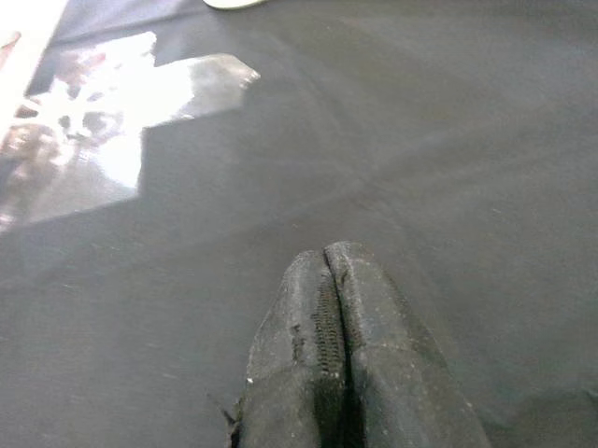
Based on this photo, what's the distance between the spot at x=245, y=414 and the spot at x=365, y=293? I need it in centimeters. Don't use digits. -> Three centimetres
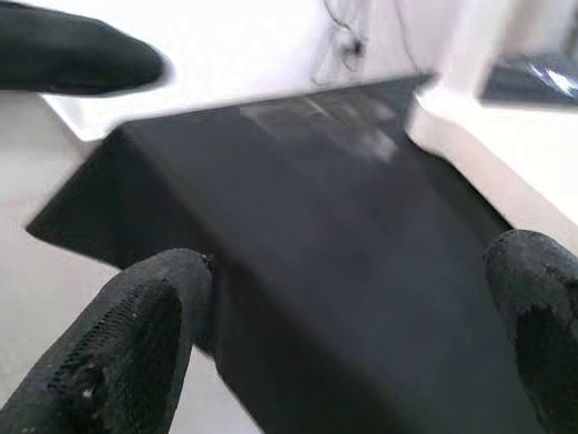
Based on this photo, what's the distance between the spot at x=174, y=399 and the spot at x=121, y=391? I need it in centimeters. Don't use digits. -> Two centimetres
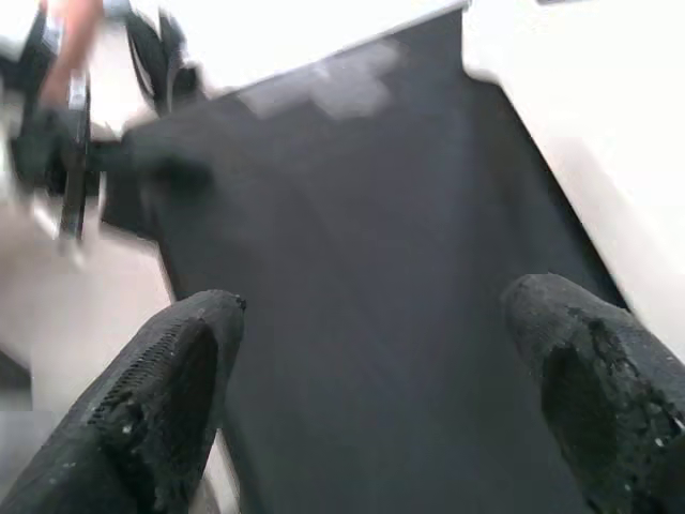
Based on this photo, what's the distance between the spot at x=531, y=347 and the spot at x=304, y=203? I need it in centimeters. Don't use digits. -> Twenty-eight centimetres
